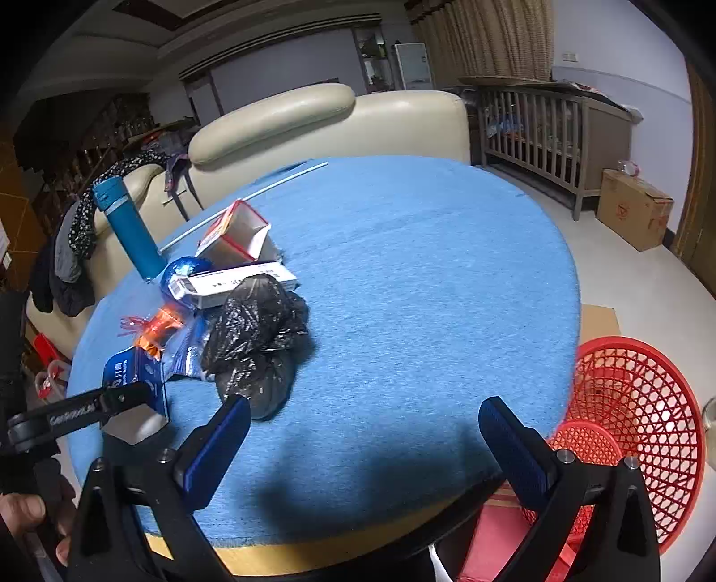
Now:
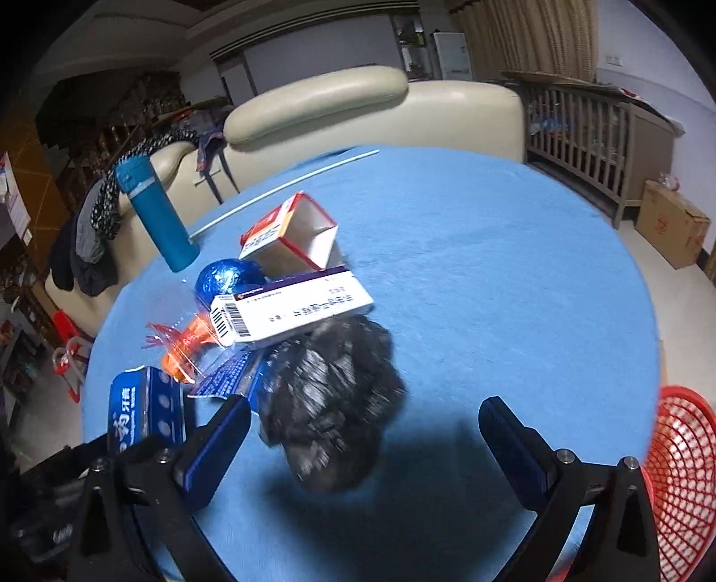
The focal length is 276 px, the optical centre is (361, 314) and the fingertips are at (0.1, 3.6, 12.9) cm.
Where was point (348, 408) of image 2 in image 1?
[256, 339]
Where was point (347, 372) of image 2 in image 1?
[254, 311]
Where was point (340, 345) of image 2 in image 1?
[249, 293]
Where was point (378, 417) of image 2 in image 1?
[284, 348]
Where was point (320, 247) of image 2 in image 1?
[256, 243]
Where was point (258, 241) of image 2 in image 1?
[208, 241]
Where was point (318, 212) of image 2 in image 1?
[253, 214]
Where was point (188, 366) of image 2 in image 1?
[155, 348]
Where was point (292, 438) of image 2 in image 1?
[217, 366]
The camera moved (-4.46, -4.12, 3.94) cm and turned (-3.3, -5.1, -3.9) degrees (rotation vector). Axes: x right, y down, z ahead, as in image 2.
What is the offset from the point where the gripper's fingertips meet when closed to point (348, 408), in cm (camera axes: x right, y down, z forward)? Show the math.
Same point in image 1: (256, 339)
Lens distortion: small
Without the rotation = (256, 339) rotated by (3.3, 5.1, 3.9) degrees = (283, 316)
Shift in y = 316 - 408 = -92 px
Pixels from centre = 316 - 314 = 2 px
Depth = (focal length · move down - pixels from centre · move ahead) / shift = (276 · (-4.12) - 2 · 3.94) / (-92) = (-1137.12 - 7.88) / (-92) = -1145 / (-92) = 12.4 cm
Right of the camera = (x - centre x) · depth / focal length = (348 - 361) · 12.4 / 276 = -0.6 cm
Down from the camera = (y - centre y) · depth / focal length = (408 - 314) · 12.4 / 276 = 4.2 cm
Offset = (right, down, depth) - fingertips = (-0.6, 4.2, 12.4) - (0.1, 3.6, 12.9) = (-0.7, 0.6, -0.5) cm
Between the fingers? yes
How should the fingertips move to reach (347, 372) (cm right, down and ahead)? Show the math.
Same point in image 1: (254, 311)
Lens distortion: small
Without the rotation = (254, 311) rotated by (3.3, 5.1, 3.9) degrees = (282, 289)
Shift in y = 289 - 372 = -83 px
Pixels from centre = 289 - 314 = -25 px
Depth = (focal length · move down - pixels from centre · move ahead) / shift = (276 · (-4.12) - (-25) · 3.94) / (-83) = (-1137.12 - (-98.5)) / (-83) = -1038.62 / (-83) = 12.5 cm
Right of the camera = (x - centre x) · depth / focal length = (347 - 361) · 12.5 / 276 = -0.6 cm
Down from the camera = (y - centre y) · depth / focal length = (372 - 314) · 12.5 / 276 = 2.6 cm
Offset = (right, down, depth) - fingertips = (-0.6, 2.6, 12.5) - (0.1, 3.6, 12.9) = (-0.7, -1.0, -0.4) cm
Between the fingers? maybe
